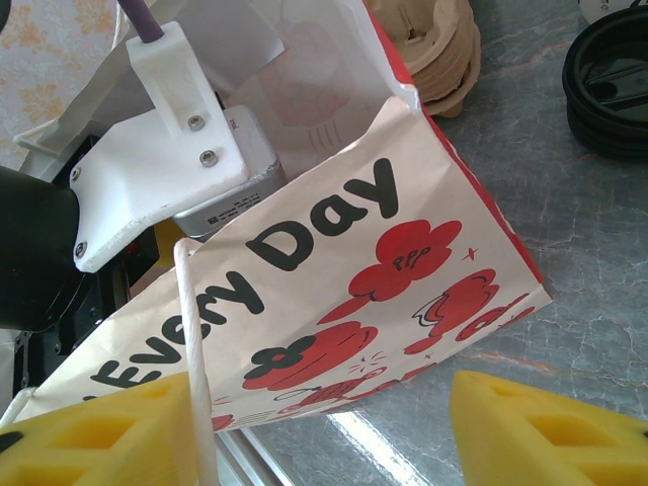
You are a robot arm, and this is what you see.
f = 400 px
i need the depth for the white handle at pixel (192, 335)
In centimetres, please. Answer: 8.1 cm
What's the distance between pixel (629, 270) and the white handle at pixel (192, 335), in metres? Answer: 0.292 m
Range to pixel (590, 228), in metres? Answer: 0.281 m
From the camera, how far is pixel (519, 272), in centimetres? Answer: 19.4 cm
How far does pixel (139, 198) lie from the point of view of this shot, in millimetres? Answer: 130 mm
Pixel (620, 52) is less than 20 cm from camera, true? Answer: no
